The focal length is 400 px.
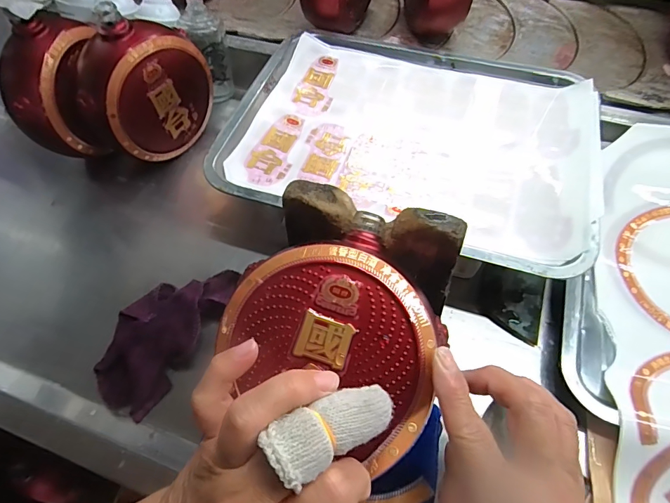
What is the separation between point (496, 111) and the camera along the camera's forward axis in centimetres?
41.8

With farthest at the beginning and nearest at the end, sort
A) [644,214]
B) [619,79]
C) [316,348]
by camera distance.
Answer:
[619,79] → [644,214] → [316,348]

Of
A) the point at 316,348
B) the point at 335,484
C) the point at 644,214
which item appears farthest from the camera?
the point at 644,214

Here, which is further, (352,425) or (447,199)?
(447,199)

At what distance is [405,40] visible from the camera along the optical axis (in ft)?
1.71

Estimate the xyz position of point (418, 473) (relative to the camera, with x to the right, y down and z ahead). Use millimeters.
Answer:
(53, 140, 255)

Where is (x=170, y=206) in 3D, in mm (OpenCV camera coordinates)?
(-184, -50, 451)

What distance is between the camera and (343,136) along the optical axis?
0.42 metres

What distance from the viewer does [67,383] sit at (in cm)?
35.0

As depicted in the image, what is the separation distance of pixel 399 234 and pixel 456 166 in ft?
0.54

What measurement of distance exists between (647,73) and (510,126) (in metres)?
0.22

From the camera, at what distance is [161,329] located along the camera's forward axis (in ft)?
1.09

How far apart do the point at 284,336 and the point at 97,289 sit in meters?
0.27

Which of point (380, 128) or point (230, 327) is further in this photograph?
point (380, 128)

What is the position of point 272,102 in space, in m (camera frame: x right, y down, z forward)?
(-0.068, -0.160, 0.435)

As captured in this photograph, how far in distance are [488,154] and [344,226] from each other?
200mm

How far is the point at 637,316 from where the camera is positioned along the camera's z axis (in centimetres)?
35.1

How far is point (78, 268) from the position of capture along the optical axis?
0.41 metres

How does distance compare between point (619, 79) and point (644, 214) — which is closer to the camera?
point (644, 214)

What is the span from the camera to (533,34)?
20.36 inches

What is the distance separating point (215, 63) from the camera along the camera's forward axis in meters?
0.50

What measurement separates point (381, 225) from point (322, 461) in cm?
15.3

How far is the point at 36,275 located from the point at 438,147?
42.7 cm
